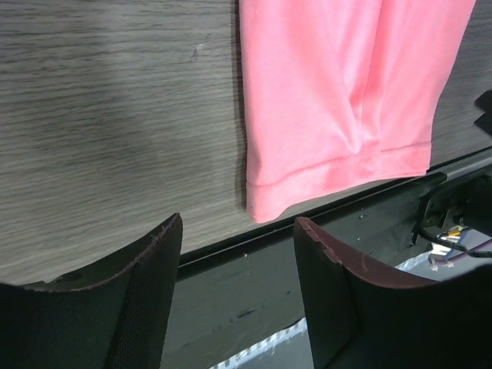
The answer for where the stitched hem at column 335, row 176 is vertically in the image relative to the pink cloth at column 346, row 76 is down.
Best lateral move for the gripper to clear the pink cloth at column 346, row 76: left.
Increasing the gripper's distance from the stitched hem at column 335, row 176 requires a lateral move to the left.
